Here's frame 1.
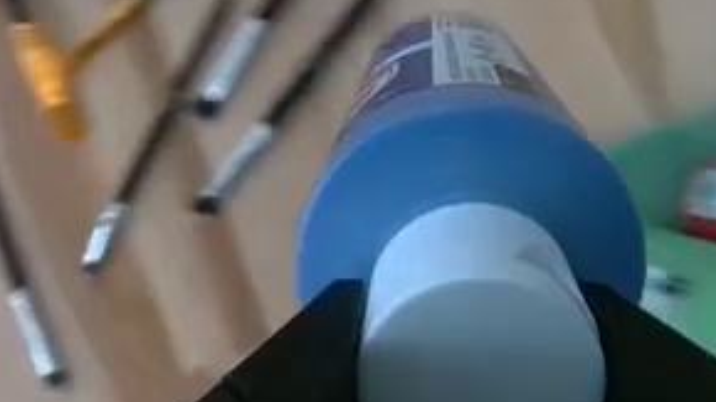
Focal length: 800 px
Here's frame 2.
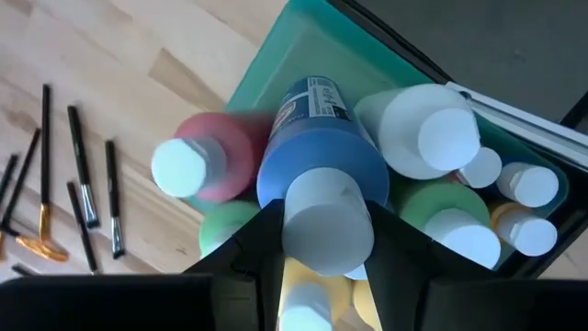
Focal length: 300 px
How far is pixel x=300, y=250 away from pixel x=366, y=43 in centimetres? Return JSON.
{"value_cm": 20.9}
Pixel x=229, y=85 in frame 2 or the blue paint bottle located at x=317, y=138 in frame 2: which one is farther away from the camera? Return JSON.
{"value": "pixel x=229, y=85 in frame 2"}
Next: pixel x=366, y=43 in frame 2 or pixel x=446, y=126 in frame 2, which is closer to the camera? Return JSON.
{"value": "pixel x=446, y=126 in frame 2"}
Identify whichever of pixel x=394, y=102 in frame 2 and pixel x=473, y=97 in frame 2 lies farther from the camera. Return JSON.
{"value": "pixel x=473, y=97 in frame 2"}
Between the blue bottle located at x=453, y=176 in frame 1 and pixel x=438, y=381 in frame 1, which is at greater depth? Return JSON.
{"value": "blue bottle located at x=453, y=176 in frame 1"}
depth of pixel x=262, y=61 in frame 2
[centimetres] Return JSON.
{"value_cm": 28.3}
